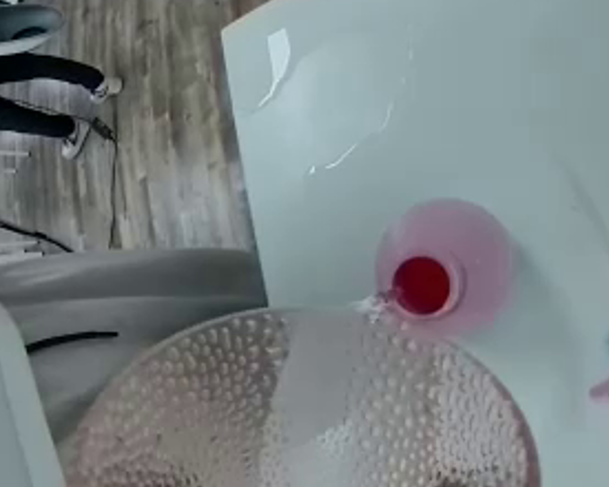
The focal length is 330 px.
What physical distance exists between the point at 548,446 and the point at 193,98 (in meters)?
1.617

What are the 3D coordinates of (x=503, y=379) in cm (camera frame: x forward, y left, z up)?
(22.4, -15.8, -10.1)

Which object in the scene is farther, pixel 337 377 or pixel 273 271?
pixel 273 271

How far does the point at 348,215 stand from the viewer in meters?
0.285

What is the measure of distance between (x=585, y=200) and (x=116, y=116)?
205.1cm

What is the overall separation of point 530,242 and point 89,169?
87.54 inches

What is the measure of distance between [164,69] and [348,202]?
5.374 ft

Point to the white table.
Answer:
(603, 63)

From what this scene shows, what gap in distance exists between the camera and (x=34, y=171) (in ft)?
7.467

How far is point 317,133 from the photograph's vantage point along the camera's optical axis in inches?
11.69

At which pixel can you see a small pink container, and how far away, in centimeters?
[452, 262], 11.0 centimeters

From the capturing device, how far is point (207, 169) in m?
1.401

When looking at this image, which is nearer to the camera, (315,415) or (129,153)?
(315,415)

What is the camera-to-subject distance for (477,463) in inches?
2.71

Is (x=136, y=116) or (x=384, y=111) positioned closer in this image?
(x=384, y=111)

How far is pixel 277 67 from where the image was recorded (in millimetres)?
314

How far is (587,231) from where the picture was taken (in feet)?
0.649

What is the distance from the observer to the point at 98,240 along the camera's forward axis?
1.824 metres

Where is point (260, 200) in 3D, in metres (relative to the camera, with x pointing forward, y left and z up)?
(0.325, 0.042, 0.042)
